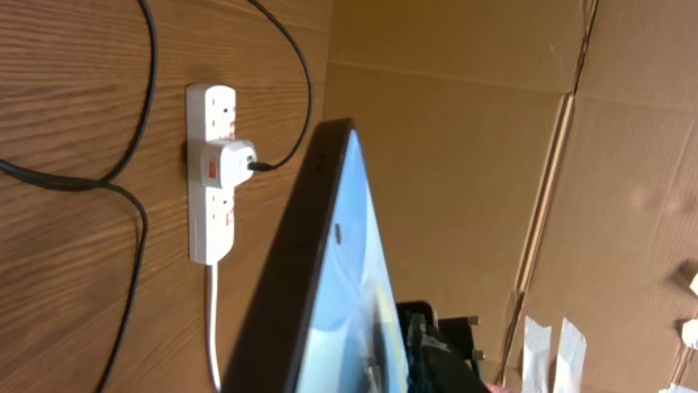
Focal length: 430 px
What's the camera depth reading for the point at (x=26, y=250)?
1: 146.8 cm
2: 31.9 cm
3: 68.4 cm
2
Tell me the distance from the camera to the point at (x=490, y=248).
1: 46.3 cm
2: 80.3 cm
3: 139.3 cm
2
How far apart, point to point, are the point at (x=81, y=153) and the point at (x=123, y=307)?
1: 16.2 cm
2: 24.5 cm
1
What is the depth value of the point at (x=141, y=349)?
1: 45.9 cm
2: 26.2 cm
1
